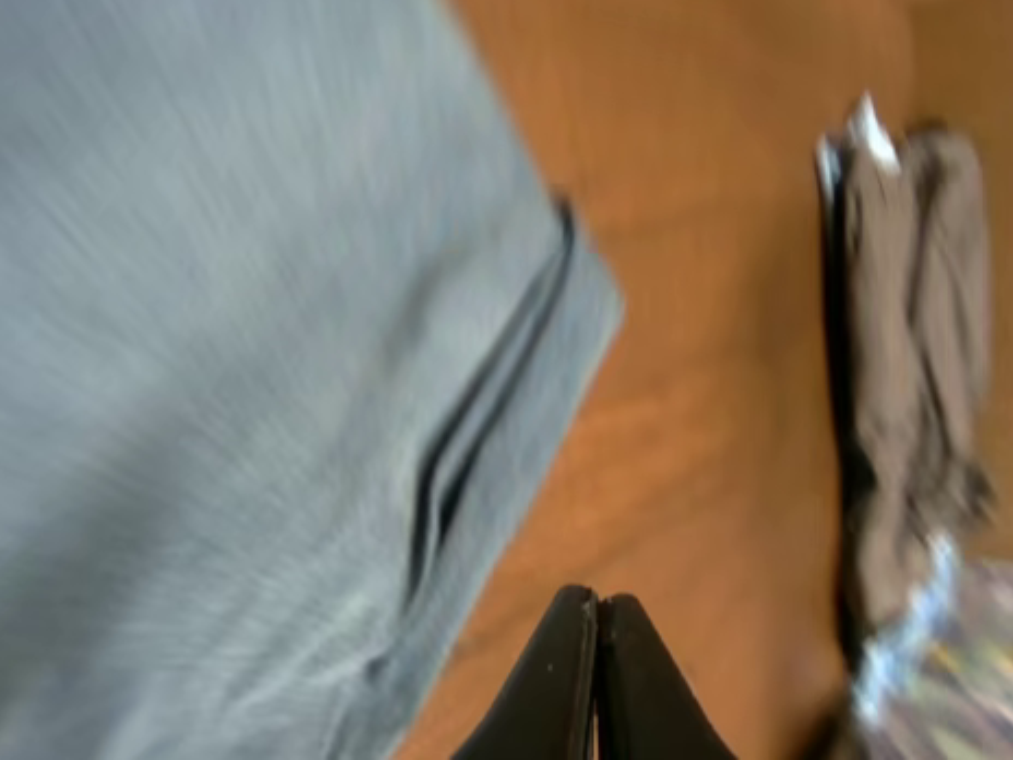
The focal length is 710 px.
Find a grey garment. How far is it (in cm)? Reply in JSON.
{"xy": [931, 202], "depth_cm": 83.7}
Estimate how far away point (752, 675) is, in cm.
54.2
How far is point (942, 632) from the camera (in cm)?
106.3
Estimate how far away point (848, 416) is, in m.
0.690
